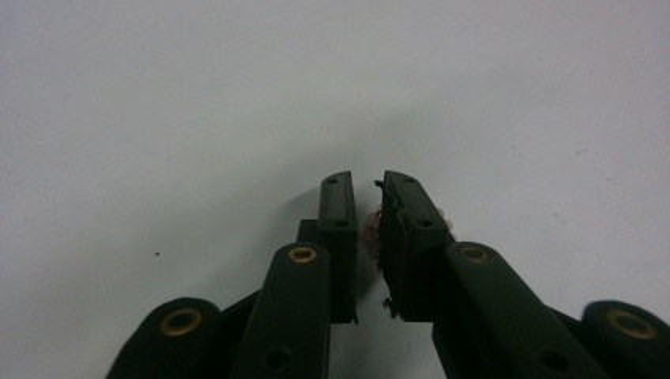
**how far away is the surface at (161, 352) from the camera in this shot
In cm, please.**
5.2

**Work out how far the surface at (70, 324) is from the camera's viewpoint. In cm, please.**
10.3

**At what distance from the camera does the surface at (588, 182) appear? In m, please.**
0.118

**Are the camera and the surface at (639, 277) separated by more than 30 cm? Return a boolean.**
false

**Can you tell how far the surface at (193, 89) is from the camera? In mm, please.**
136

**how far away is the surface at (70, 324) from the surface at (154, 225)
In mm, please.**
37

